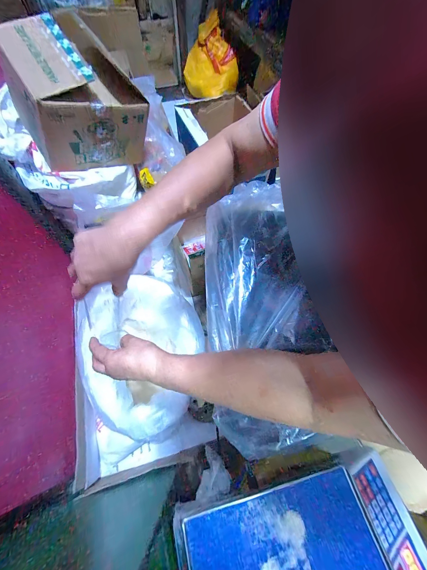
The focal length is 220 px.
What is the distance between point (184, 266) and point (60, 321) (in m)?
0.452

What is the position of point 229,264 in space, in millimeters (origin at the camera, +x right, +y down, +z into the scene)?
(29, -41, 430)

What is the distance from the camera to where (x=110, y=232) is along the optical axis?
0.890 feet

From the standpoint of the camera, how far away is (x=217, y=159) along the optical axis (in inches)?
11.52

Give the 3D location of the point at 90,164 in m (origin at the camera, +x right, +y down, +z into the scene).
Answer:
(-0.314, -0.307, 0.532)

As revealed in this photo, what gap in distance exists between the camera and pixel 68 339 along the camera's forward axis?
656 millimetres

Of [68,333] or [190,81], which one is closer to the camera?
[68,333]

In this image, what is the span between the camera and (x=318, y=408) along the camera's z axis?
23.6 cm

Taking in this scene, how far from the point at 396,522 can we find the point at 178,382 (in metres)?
0.361

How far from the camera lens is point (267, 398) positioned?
257 mm

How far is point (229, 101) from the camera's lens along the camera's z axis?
0.894 metres

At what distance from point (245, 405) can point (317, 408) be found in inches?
3.01

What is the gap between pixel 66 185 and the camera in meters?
0.494

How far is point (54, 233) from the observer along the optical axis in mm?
596

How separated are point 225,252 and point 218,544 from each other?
40.4 cm

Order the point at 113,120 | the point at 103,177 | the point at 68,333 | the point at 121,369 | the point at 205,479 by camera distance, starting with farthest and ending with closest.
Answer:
the point at 68,333
the point at 103,177
the point at 113,120
the point at 205,479
the point at 121,369

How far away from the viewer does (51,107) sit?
39.2 centimetres

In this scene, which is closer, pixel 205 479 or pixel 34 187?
pixel 205 479

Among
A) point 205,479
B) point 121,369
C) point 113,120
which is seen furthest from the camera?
point 113,120

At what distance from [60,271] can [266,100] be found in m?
0.678

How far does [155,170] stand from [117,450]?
30.74 inches

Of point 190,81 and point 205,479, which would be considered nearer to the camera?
point 205,479

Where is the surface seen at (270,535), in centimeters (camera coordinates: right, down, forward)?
(6.7, 29.9, 28.9)
